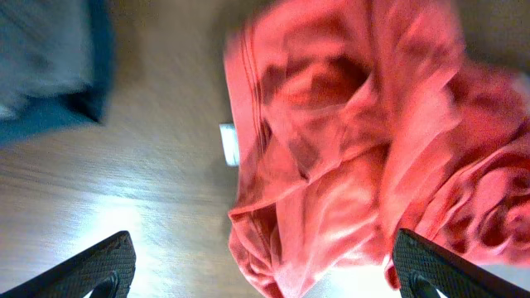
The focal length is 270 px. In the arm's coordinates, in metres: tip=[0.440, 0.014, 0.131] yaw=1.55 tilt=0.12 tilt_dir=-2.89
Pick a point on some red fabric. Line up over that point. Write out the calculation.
Red fabric: pixel (383, 127)
Going straight down, the gripper lands at: (269, 142)
Gap right in the picture: about 0.084 m
Gap up in the picture: about 0.013 m
Picture right, in the arm's axes = (cos(yaw), sin(yaw)) = (cos(1.55), sin(1.55)) = (0.021, 1.000)
Picture up, in the arm's axes = (-sin(yaw), cos(yaw)) = (-1.000, 0.021)
Move = gap right * picture right + gap up * picture up = 0.084 * (0.021, 1.000) + 0.013 * (-1.000, 0.021) = (-0.011, 0.084) m
Goal = tip + move = (0.440, 0.014) + (-0.011, 0.084) = (0.429, 0.098) m
Length of the move = sqrt((-0.011)^2 + 0.084^2) = 0.085 m
Lined up to begin with (within 0.02 m)? 0.085 >= 0.02, so no
